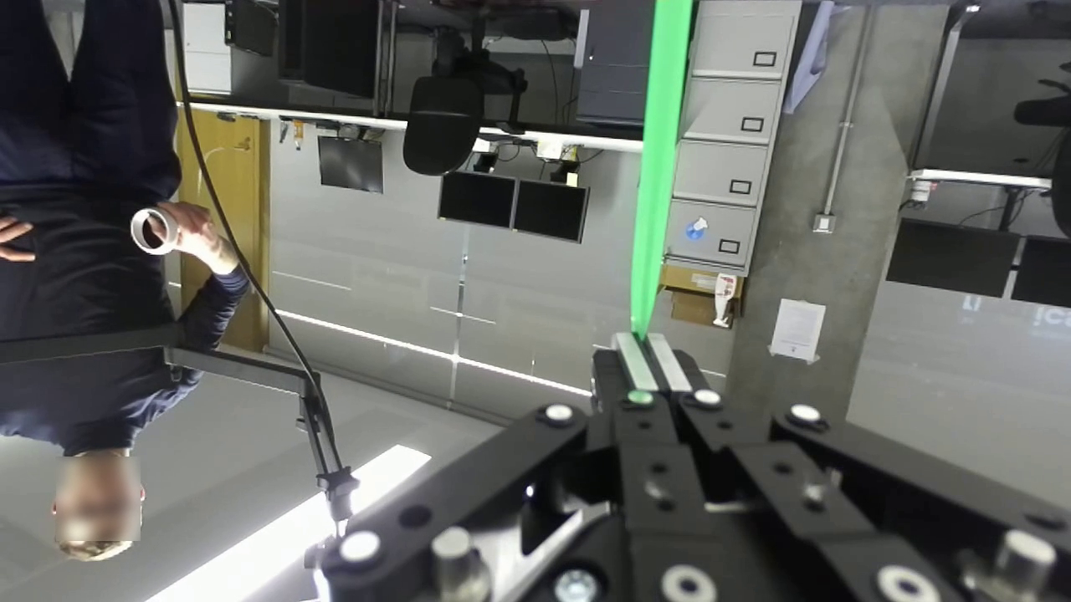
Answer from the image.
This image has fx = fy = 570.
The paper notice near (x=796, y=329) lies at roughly 295.6 centimeters from the camera.
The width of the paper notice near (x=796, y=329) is 22.6 centimeters.
